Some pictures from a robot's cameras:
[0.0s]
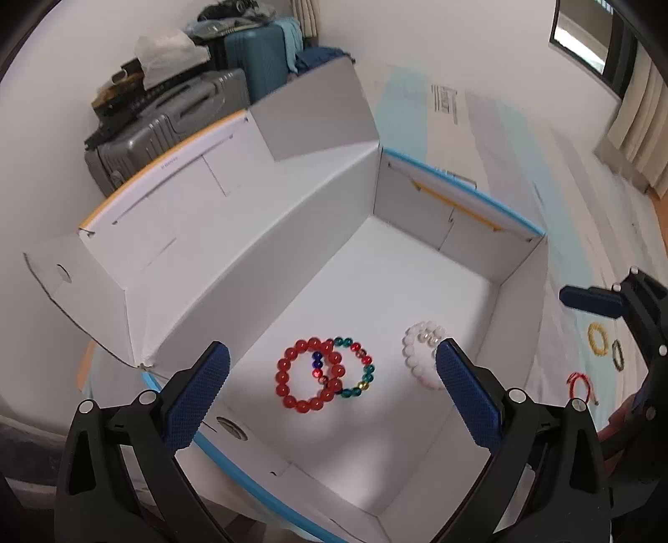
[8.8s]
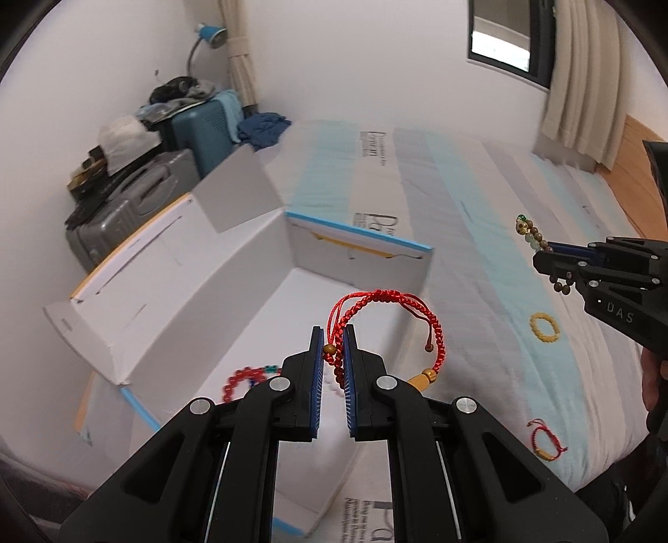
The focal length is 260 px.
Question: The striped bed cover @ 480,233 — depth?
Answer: 54.5 cm

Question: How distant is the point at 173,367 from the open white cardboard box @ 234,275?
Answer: 14.5 cm

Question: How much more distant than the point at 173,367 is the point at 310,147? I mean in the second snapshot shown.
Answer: 62.8 cm

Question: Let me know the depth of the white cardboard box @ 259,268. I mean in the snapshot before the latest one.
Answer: 21.3 cm

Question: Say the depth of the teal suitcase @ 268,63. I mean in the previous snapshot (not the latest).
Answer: 57.8 cm

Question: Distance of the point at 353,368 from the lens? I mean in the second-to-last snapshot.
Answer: 25.3 cm

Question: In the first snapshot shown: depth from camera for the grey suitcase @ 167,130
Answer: 38.2 cm

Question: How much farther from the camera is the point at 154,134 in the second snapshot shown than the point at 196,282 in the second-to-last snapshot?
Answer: 36.5 cm

